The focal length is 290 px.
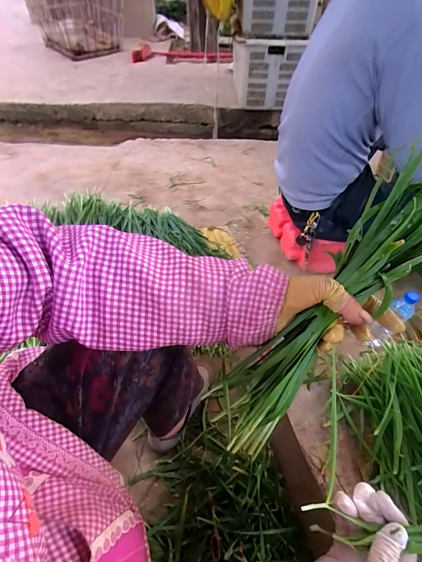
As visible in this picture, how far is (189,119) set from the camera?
213.0cm

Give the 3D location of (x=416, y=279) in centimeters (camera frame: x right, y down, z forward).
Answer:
(76.8, 0.3, 105.2)

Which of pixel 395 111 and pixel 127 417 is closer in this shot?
pixel 127 417

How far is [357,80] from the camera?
0.700m

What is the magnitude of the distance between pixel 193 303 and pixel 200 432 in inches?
19.71

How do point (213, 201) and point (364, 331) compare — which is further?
point (213, 201)

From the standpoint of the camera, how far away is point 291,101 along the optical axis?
89.1 cm

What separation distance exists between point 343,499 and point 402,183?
298 mm

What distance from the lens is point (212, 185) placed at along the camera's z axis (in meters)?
1.551

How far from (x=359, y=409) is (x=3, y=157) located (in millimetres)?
2026

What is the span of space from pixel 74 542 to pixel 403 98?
94.0cm

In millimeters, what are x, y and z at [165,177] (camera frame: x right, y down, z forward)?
(-221, -494, 1556)

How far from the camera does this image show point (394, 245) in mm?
258

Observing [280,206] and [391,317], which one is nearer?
[391,317]

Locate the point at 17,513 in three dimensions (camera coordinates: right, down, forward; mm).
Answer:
(-133, 160, 185)

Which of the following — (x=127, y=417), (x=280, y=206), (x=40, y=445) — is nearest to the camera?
(x=40, y=445)

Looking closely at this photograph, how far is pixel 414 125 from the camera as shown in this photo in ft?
2.235

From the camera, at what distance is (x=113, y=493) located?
321 mm

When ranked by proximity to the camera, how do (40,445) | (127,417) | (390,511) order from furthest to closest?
(127,417)
(40,445)
(390,511)

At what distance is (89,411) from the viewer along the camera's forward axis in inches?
12.97

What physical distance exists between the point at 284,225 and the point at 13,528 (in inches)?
43.08

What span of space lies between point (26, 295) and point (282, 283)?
234 millimetres

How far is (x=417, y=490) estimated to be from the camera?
14.77 inches
